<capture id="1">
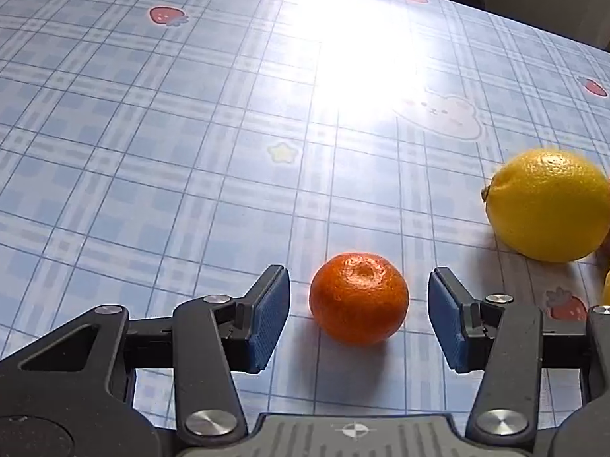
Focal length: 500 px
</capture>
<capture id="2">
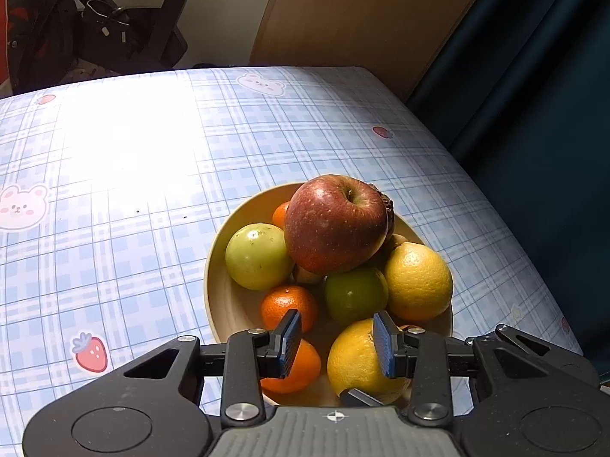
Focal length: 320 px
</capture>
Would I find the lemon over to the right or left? right
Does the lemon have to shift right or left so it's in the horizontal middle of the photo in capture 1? left
